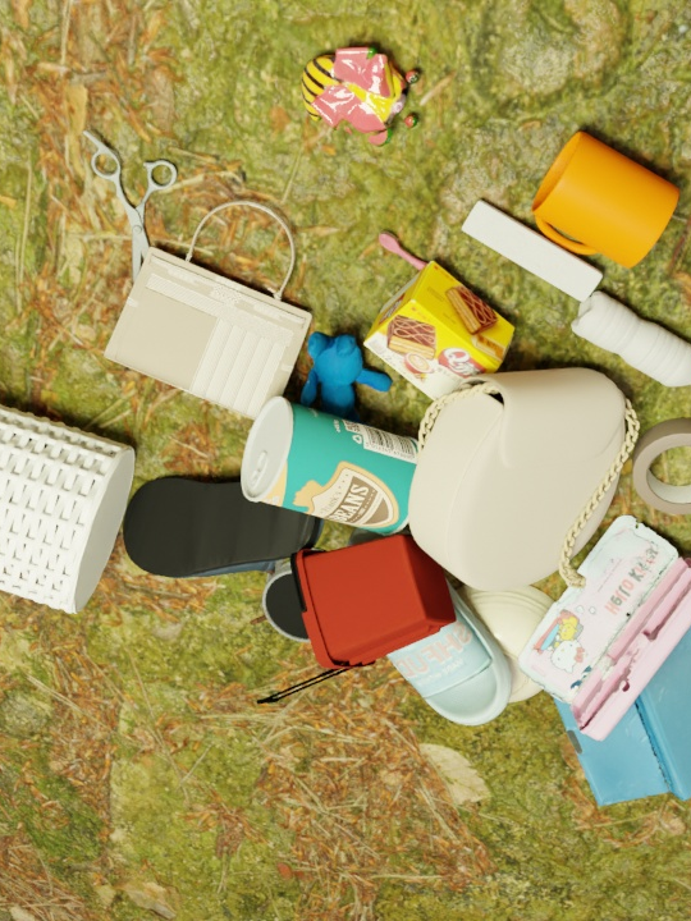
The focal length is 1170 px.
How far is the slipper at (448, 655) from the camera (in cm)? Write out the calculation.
Opposite edges: (444, 578), (481, 724)
Physical size across the line of sight: about 15.8 cm
Apparent size = sqrt((481 - 444)^2 + (724 - 578)^2) = 151 px
Distance = focal length * physical size / apparent size = 1170 * 15.8 / 151 = 122.4 cm
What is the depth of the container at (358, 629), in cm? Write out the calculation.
Opposite edges: (259, 699), (451, 623)
Physical size across the line of sight: about 20.4 cm
Apparent size = sqrt((451 - 259)^2 + (699 - 623)^2) = 206 px
Distance = focal length * physical size / apparent size = 1170 * 20.4 / 206 = 115.9 cm
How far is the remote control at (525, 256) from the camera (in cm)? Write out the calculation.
Opposite edges: (469, 213), (595, 289)
Physical size across the line of sight: about 13.2 cm
Apparent size = sqrt((595 - 469)^2 + (289 - 213)^2) = 147 px
Distance = focal length * physical size / apparent size = 1170 * 13.2 / 147 = 105.1 cm
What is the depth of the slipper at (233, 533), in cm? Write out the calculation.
Opposite edges: (122, 526), (320, 526)
Physical size across the line of sight: about 21.0 cm
Apparent size = 320 - 122 = 198 px
Distance = focal length * physical size / apparent size = 1170 * 21.0 / 198 = 124.1 cm
